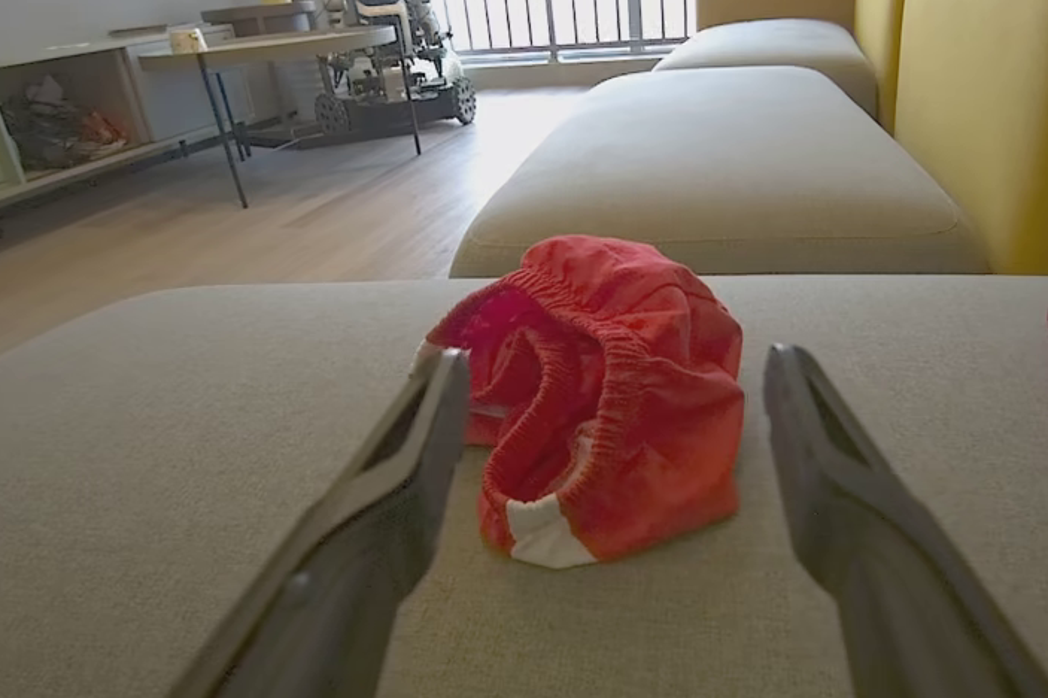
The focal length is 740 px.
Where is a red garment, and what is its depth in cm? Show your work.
Location: (600, 334)
Endpoints: (557, 237), (644, 546)
Size in the image = √((644 − 557)² + (546 − 237)²) = 321 px
Actual size ≈ 13.6 cm
Depth = focal length × actual size ÷ size in the image = 740 × 13.6 ÷ 321 = 31.4 cm
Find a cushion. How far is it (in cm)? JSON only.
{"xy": [719, 163], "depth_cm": 93.1}
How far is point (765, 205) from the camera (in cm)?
79.0
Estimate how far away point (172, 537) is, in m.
0.32
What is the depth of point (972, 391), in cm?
36.6
